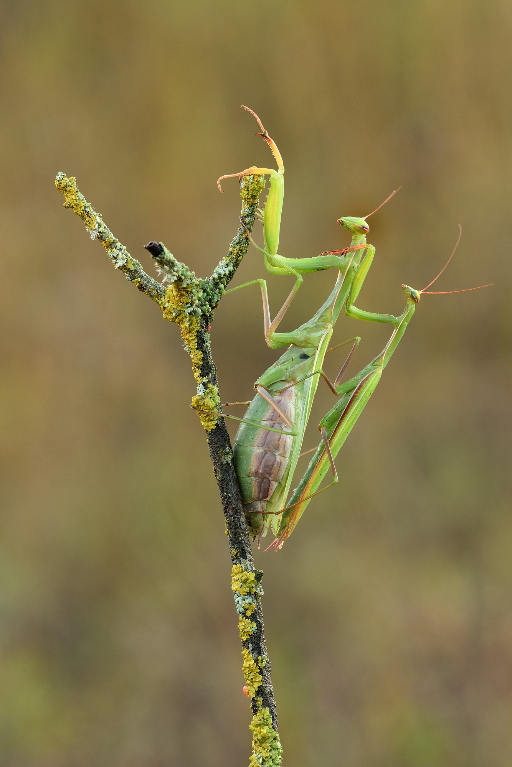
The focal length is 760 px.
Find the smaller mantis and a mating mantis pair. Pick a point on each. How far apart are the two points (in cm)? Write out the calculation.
Smaller mantis: at (349, 411), depth ≈ 16.6 cm
Mating mantis pair: at (303, 371), depth ≈ 16.5 cm
Difference across the image ≈ 1.3 cm
Depth difference = 16.6 − 16.5 = 0.1 cm
Total distance = √(difference across the image² + depth difference²) = √(1.3² + 0.1²) = 1.3 cm
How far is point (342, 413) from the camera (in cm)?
16.6
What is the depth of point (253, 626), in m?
0.133
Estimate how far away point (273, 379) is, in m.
0.163
